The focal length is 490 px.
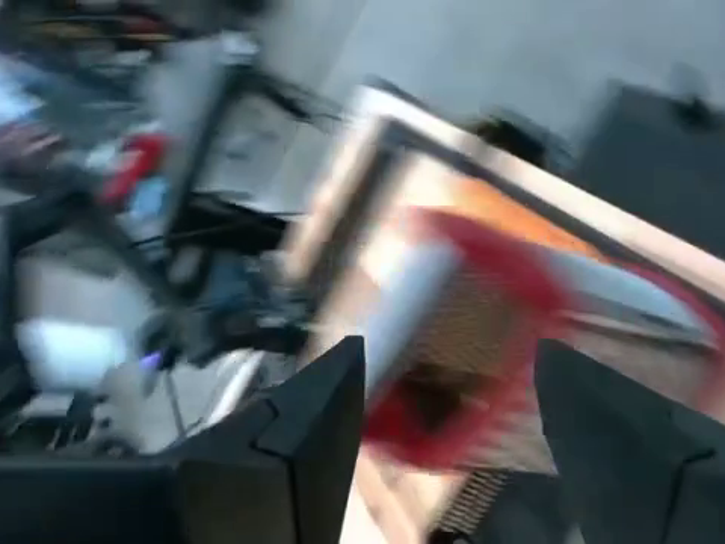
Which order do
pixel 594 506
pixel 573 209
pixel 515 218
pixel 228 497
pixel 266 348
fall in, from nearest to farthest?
pixel 228 497 → pixel 594 506 → pixel 573 209 → pixel 515 218 → pixel 266 348

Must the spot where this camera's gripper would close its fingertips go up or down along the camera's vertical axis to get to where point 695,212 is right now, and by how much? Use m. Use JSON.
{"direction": "up", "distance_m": 0.070}

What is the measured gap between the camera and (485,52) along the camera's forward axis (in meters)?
1.835

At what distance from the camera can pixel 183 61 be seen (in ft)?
4.024

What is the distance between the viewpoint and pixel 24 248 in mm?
617

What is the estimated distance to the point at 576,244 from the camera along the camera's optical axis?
45.3 centimetres

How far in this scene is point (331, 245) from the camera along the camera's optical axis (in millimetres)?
777

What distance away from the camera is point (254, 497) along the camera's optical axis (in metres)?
0.052

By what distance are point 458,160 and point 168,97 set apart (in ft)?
3.029

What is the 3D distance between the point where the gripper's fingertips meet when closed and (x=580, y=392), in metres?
0.034

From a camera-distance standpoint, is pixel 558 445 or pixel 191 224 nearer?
pixel 558 445

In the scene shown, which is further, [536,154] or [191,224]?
[191,224]

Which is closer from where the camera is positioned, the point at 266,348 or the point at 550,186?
the point at 550,186

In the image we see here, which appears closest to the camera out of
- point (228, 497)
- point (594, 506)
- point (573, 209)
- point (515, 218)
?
point (228, 497)

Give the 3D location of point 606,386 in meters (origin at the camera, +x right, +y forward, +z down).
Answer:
(0.040, 0.076, 0.019)

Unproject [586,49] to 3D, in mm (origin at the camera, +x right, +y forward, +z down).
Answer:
(711, 1487, -706)

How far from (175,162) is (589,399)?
3.633 feet

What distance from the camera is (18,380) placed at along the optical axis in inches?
21.44

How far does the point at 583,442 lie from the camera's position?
0.078m

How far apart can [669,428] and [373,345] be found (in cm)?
19.0

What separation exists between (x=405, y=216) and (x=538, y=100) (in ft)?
3.808

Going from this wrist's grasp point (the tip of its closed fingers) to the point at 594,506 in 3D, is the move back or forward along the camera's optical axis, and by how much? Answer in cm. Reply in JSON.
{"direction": "back", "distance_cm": 3.2}

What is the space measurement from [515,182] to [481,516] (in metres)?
0.348

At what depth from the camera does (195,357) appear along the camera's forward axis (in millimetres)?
706

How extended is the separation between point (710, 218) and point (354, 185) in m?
0.496

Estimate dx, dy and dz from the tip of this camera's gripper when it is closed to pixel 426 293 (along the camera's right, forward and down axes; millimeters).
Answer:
(12, 131, -8)

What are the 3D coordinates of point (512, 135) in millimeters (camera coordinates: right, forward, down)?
(179, 566, -162)
